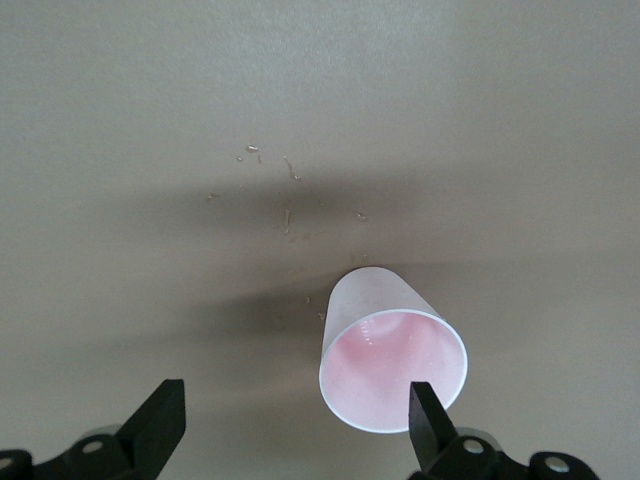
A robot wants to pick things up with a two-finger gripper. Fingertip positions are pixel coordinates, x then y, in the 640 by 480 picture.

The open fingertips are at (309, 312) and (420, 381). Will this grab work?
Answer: Yes

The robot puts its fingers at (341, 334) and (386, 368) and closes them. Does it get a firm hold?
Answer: No

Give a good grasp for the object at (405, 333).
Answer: [[308, 367], [457, 316]]

